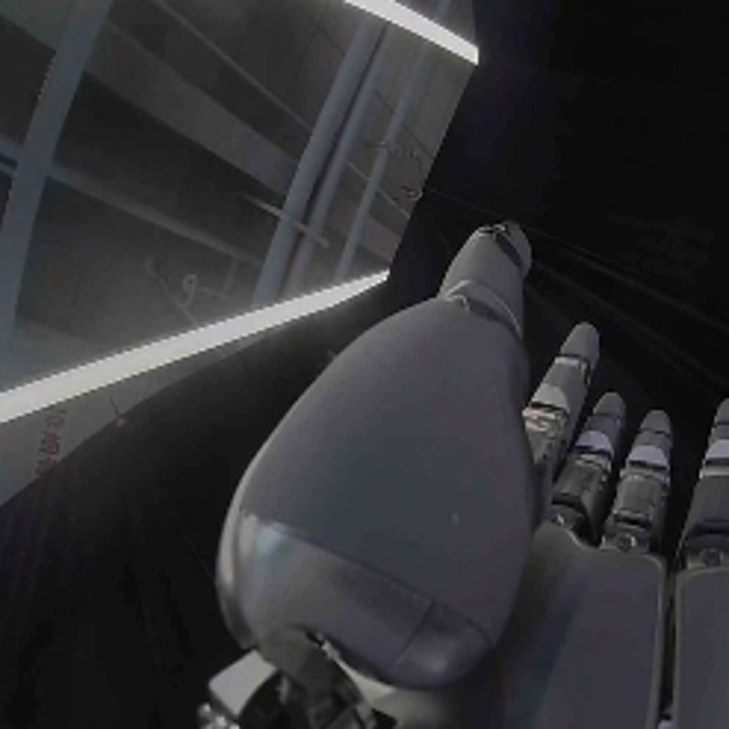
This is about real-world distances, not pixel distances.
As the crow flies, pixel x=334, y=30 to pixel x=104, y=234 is 180 centimeters.
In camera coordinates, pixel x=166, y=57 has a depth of 182 centimeters.
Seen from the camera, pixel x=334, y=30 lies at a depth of 234 centimeters.
